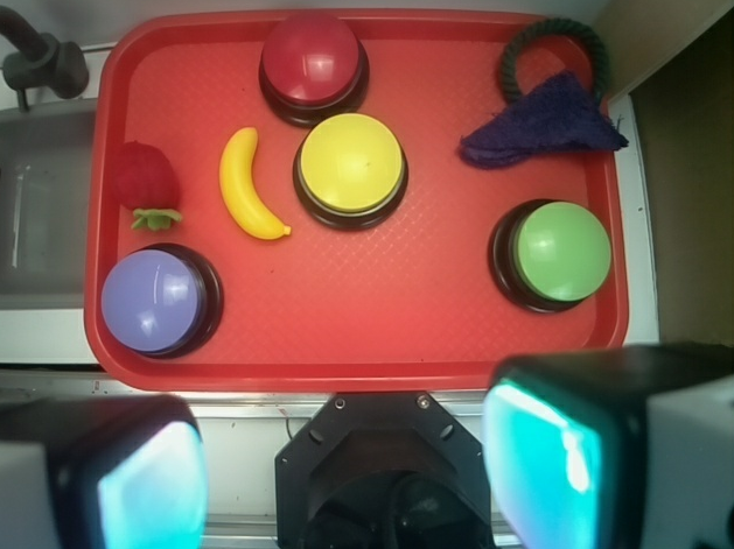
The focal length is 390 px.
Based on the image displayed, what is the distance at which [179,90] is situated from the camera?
0.299 metres

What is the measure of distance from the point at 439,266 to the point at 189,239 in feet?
0.634

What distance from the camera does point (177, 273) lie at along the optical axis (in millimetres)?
250

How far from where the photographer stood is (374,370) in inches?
11.17

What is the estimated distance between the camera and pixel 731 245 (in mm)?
253

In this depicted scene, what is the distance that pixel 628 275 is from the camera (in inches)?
12.47

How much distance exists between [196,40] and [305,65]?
0.354 ft

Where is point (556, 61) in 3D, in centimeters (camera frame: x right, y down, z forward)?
(16.4, -18.5, 32.7)

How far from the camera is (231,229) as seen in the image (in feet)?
0.954

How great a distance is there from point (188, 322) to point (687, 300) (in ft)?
1.219

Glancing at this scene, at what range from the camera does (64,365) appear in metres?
0.279

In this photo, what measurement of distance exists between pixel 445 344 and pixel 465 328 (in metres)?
0.020

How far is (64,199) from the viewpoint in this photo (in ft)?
0.940

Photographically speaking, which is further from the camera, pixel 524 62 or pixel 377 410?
pixel 524 62

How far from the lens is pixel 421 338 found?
29.4 cm

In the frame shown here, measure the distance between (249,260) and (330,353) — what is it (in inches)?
3.71

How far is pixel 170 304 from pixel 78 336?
0.103m

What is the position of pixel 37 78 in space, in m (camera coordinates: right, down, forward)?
(-0.255, -0.154, 0.263)

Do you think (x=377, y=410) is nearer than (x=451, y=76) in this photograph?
Yes

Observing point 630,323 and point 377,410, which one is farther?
point 630,323

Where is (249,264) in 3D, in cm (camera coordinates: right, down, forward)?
(-9.0, -0.8, 28.9)
